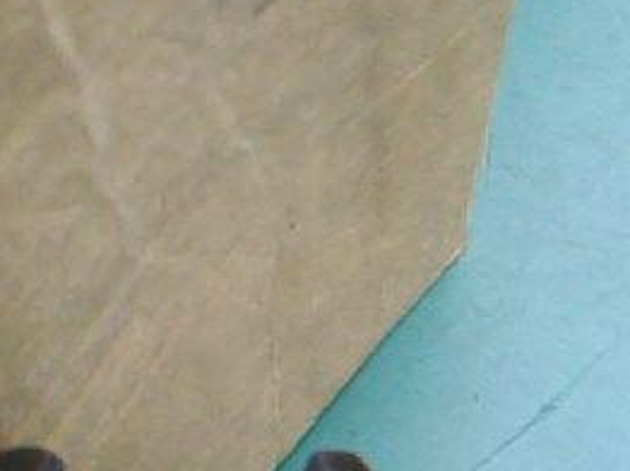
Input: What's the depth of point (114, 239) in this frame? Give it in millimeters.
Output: About 115 mm.
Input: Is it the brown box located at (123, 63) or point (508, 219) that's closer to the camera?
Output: It's the brown box located at (123, 63).
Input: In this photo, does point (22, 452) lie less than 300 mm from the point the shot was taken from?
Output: yes
